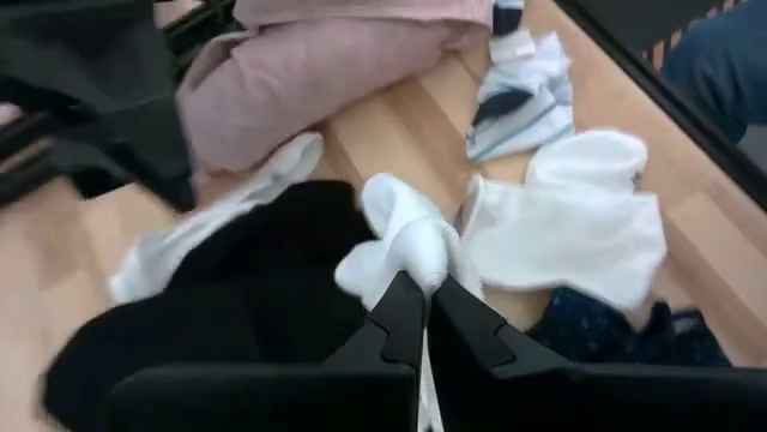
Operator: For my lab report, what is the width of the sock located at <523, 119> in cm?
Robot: approx. 7.4 centimetres
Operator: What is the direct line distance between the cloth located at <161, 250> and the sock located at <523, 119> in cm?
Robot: approx. 30.4 centimetres
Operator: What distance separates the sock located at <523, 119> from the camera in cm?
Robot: approx. 29.9 centimetres
